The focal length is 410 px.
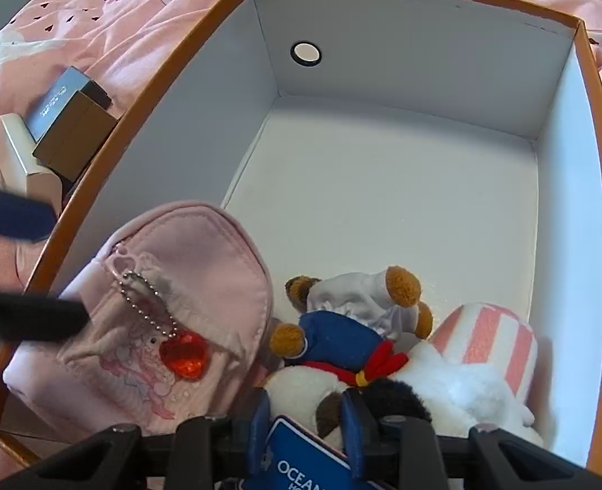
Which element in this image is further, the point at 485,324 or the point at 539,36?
the point at 539,36

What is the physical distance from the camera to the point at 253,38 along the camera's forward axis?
0.27 m

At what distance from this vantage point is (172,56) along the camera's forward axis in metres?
0.21

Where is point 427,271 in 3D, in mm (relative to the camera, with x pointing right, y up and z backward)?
(76, -14, -244)

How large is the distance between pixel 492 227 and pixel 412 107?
0.11m

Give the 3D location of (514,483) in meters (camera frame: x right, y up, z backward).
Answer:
(0.037, -0.040, -0.057)

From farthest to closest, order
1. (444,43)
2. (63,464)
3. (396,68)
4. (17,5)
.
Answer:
(17,5) → (396,68) → (444,43) → (63,464)

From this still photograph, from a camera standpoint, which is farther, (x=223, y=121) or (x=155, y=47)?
(x=155, y=47)

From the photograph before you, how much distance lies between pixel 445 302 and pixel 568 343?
0.290 feet

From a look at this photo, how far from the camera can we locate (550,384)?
0.15 m

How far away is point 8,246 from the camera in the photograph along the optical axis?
28.6 cm

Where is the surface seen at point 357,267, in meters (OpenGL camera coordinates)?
(0.034, -0.013, -0.252)

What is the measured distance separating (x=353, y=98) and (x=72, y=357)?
0.27 metres

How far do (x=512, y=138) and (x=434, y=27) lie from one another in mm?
107

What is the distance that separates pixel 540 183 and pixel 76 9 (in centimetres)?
62.8

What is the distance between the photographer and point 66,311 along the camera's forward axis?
122 millimetres

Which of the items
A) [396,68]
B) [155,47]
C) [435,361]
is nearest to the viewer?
[435,361]

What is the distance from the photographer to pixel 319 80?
31.2 centimetres

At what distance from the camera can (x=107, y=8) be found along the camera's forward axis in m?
0.50

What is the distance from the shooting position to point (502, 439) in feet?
0.24

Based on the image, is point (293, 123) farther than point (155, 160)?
Yes

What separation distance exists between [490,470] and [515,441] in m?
0.01

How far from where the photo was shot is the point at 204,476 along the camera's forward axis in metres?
0.07
